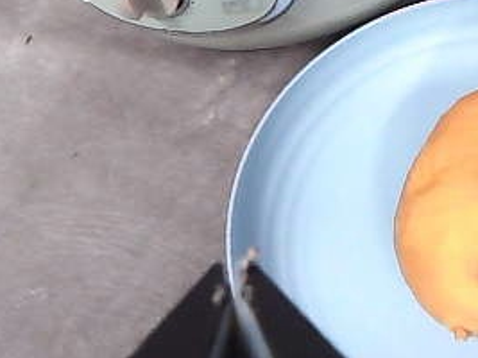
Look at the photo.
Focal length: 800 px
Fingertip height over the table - 19.6 cm
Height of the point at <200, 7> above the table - 6.8 cm
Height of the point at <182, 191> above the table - 0.0 cm
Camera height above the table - 31.9 cm
